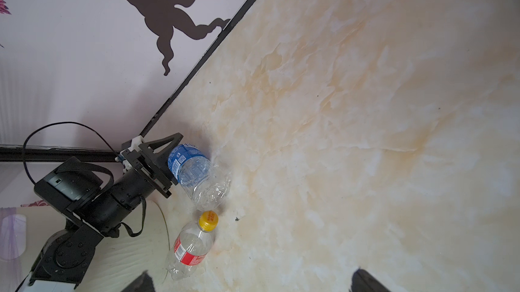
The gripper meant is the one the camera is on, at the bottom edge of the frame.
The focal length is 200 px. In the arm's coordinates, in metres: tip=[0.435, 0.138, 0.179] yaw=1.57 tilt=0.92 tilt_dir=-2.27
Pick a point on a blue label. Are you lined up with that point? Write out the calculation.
Blue label: at (194, 173)
Going straight down, the gripper lands at: (362, 225)
Offset right in the picture ≈ -0.238 m
Offset up in the picture ≈ 0.056 m
Picture right, in the arm's axes = (cos(yaw), sin(yaw)) = (cos(1.57), sin(1.57)) = (0.001, 1.000)
Picture up, in the arm's axes = (-sin(yaw), cos(yaw)) = (-1.000, 0.001)
Move = offset right * picture right + offset up * picture up = -0.238 * (0.001, 1.000) + 0.056 * (-1.000, 0.001) = (-0.056, -0.238) m
New position = tip + move = (0.435, 0.138) + (-0.056, -0.238) = (0.379, -0.100) m
Distance to move = sqrt((-0.056)^2 + (-0.238)^2) = 0.244 m
Lined up (within 0.02 m)? 0.244 >= 0.02, so no
